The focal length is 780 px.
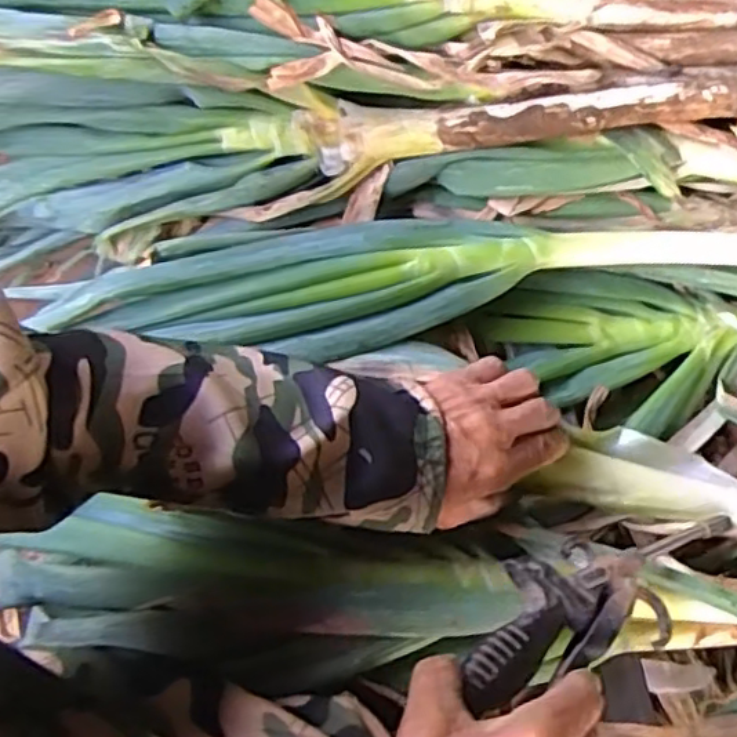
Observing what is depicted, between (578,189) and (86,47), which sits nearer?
(86,47)

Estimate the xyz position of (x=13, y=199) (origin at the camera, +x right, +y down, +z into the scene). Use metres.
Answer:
(-0.293, -0.142, 0.675)

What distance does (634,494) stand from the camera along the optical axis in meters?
0.521

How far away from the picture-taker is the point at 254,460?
0.433m

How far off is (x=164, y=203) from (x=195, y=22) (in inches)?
5.76

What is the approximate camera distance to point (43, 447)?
39.6 centimetres

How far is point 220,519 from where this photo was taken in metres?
0.575

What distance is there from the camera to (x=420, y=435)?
18.41 inches

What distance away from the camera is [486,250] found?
563 millimetres

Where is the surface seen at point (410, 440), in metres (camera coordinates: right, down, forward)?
(0.026, 0.043, 0.464)

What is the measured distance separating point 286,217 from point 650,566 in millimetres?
362

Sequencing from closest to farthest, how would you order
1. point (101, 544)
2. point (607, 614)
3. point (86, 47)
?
1. point (607, 614)
2. point (86, 47)
3. point (101, 544)

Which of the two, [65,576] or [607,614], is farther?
[65,576]

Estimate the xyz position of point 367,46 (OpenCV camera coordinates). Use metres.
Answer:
(0.000, -0.221, 0.527)

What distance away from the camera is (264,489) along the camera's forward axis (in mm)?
449

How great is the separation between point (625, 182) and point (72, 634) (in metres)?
0.498

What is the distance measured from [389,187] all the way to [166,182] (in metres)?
0.181

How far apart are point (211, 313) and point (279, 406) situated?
0.155 metres

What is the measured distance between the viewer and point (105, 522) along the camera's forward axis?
0.583 metres

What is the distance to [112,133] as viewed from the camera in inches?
24.23

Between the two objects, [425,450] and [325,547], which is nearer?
[425,450]

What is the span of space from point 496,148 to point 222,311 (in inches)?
9.28

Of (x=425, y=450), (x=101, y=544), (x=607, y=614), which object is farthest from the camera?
(x=101, y=544)
